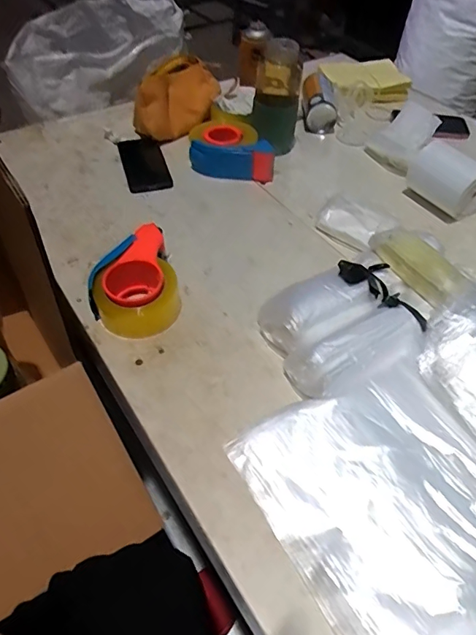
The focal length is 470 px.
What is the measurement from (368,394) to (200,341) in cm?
22.1

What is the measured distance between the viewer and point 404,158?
90.6cm

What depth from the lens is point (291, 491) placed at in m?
0.487

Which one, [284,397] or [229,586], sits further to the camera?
[284,397]

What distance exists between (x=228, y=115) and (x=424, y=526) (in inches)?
32.29

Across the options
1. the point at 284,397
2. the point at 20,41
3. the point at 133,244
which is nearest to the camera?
the point at 284,397

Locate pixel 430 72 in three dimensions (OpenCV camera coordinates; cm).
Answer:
(79.6, -101.2, 195.7)

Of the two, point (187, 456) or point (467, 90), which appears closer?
point (187, 456)

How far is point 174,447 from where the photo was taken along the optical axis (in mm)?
526

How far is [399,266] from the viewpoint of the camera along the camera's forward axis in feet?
2.193

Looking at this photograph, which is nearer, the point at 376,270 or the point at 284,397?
the point at 284,397

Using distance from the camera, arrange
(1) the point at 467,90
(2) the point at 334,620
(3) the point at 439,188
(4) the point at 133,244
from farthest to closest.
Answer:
(1) the point at 467,90 > (3) the point at 439,188 > (4) the point at 133,244 > (2) the point at 334,620

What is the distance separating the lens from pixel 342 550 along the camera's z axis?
447 millimetres

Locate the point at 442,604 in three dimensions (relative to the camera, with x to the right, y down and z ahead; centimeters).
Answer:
(17.8, 25.1, 41.0)

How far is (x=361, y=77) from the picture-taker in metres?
1.093

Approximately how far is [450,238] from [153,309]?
0.512 metres

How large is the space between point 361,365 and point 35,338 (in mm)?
749

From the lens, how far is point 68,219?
0.790 meters

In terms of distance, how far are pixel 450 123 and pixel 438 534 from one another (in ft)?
2.941

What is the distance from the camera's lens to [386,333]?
0.592 metres

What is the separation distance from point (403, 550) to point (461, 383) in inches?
7.42

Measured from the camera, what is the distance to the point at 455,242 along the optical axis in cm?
78.2

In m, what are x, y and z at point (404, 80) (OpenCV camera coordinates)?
(0.400, -0.567, 1.134)
